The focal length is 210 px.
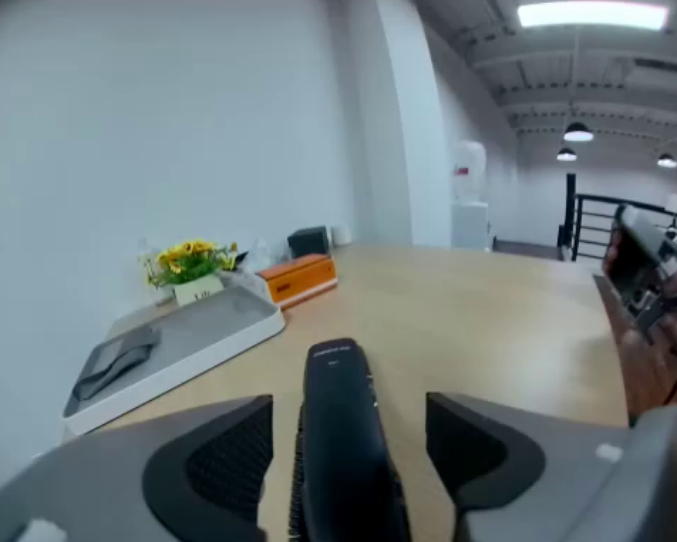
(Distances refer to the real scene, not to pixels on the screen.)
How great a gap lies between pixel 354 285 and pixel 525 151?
4.331m

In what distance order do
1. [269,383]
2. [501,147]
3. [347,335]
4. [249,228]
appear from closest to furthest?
[269,383], [347,335], [249,228], [501,147]

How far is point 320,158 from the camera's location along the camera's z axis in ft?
3.240

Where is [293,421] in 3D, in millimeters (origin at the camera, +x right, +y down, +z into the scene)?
(-45, 143, 174)

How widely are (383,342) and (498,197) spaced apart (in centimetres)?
389.4

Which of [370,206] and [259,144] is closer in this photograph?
[259,144]

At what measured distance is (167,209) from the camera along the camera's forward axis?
2.097 feet

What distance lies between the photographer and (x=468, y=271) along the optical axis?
0.452m

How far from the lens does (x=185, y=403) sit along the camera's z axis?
0.208 m

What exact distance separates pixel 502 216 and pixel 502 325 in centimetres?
382.5

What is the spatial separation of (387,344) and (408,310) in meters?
0.095

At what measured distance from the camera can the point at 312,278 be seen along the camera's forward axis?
1.459ft

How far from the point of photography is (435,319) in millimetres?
297

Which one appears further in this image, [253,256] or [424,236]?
[424,236]

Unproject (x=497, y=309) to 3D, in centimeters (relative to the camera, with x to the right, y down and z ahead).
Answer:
(25.0, 5.5, 28.5)

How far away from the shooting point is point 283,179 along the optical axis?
2.938 ft

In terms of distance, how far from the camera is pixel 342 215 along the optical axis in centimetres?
111.2

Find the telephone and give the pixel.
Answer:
[349,482]
